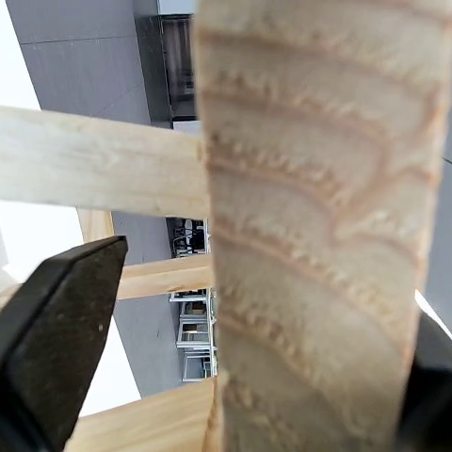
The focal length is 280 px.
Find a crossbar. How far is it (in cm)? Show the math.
Location: (53, 155)
Edge pixels: (65, 205), (72, 115)
Size in pixels = √((72 − 65)² + (205 − 115)²) = 90 px
Physical size ≈ 2.1 cm
Depth = focal length × physical size ÷ size in pixels = 280 × 2.1 ÷ 90 = 6.5 cm
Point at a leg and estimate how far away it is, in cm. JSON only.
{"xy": [326, 235], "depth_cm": 4.0}
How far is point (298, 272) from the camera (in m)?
0.04
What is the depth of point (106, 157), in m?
0.07
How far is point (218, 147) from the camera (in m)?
0.04
